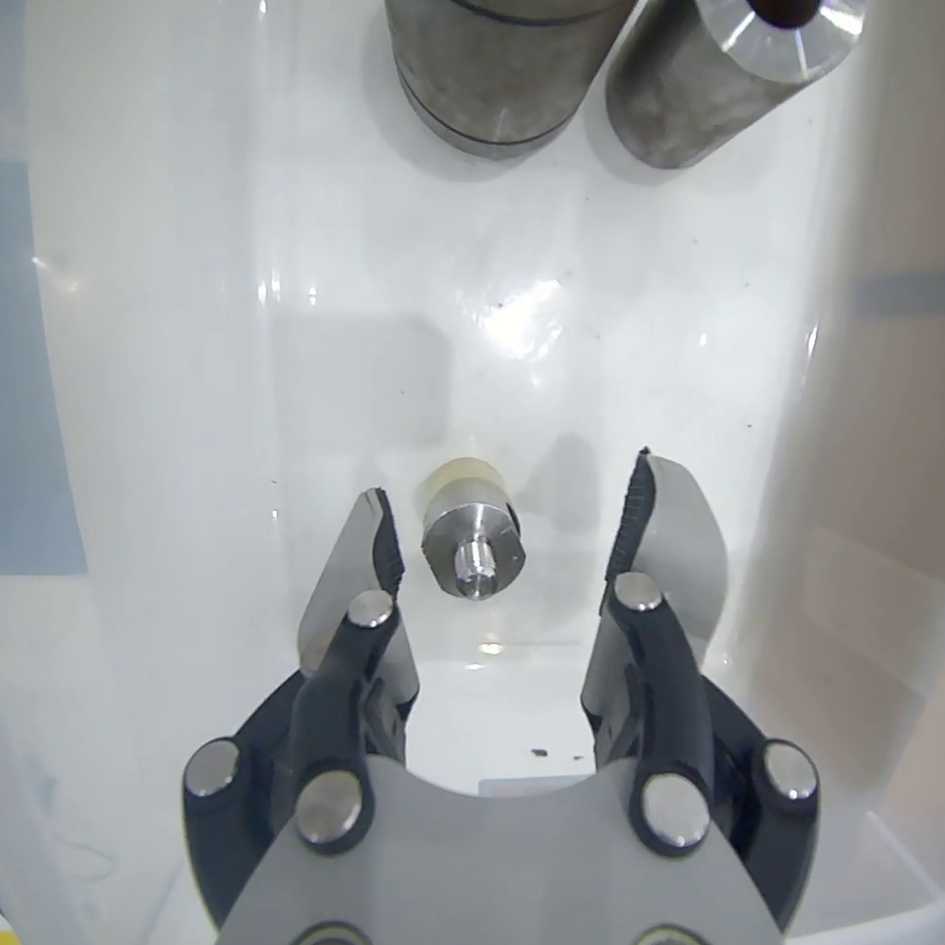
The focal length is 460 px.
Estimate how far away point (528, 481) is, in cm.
15.4
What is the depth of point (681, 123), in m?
0.104
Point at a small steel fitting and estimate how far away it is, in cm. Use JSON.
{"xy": [472, 544], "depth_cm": 10.8}
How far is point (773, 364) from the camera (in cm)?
15.2
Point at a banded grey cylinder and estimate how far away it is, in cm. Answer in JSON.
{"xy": [500, 78], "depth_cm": 8.6}
